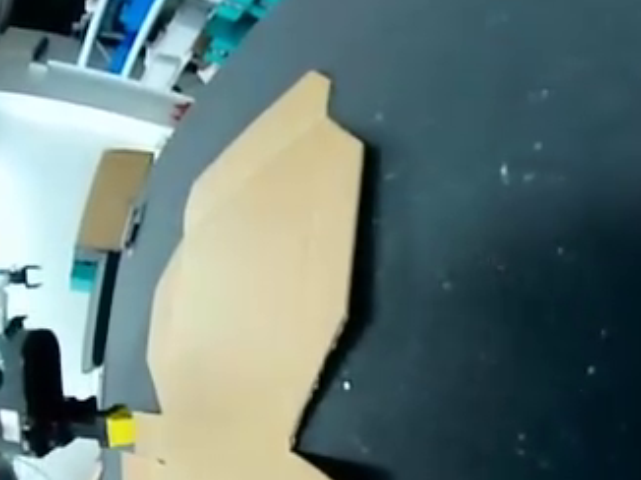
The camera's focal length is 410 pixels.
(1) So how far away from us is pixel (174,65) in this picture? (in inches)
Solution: 115.9 in
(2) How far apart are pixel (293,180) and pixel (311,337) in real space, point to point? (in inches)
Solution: 3.1 in
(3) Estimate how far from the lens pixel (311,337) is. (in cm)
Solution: 13.7 cm
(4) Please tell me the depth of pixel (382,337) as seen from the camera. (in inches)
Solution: 4.4 in
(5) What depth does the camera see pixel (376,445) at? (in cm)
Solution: 10.1 cm
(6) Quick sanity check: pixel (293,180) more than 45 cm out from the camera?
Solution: no
